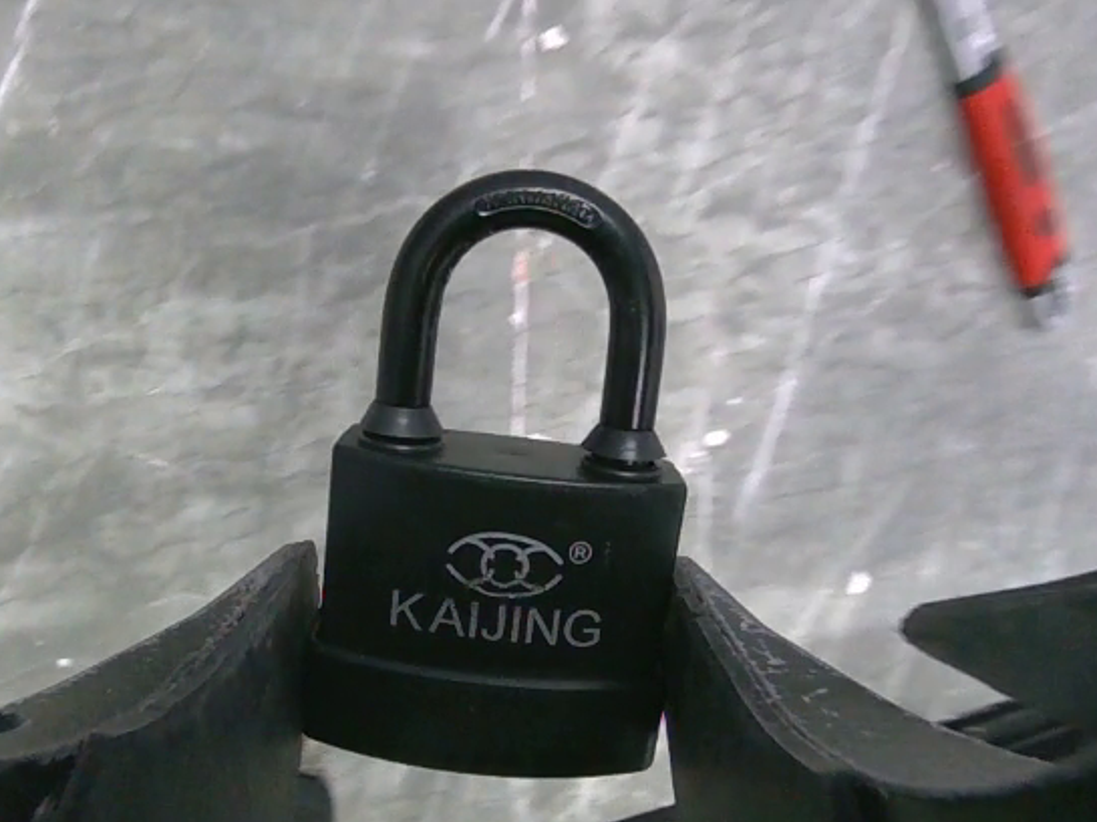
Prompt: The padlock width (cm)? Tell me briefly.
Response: 5.0 centimeters, roughly.

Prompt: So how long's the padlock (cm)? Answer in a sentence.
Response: That's around 8.5 centimeters.

